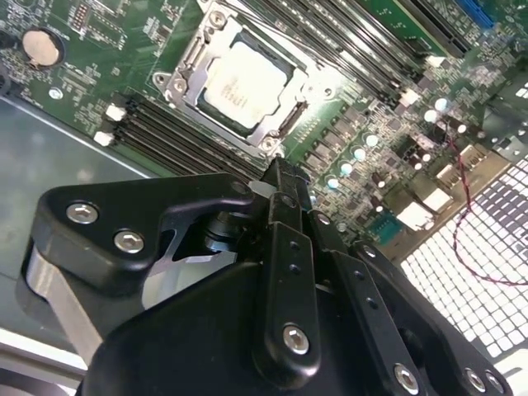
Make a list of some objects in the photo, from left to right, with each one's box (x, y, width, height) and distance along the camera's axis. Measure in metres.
1. green motherboard: [0, 0, 528, 245], 0.218 m
2. red wire: [448, 137, 80, 149], 0.216 m

